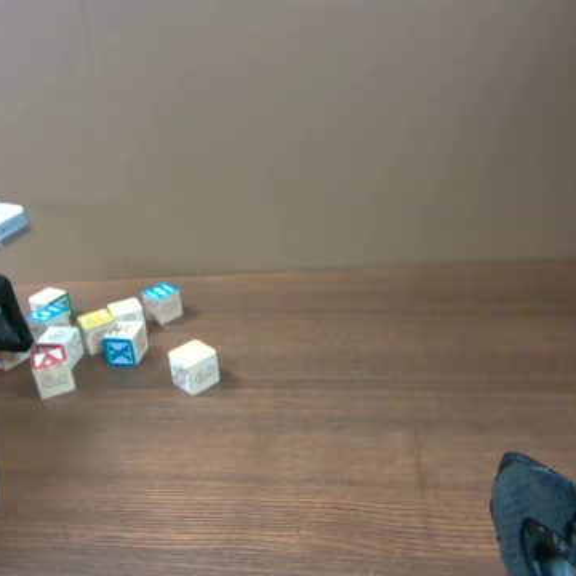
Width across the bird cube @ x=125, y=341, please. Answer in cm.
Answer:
Close to 3.9 centimetres.
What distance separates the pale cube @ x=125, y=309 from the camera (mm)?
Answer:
504 millimetres from the camera.
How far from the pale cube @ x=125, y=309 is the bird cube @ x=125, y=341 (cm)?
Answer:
Approximately 5.4 centimetres.
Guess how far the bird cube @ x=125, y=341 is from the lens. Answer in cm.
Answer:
It's 45.8 centimetres away.
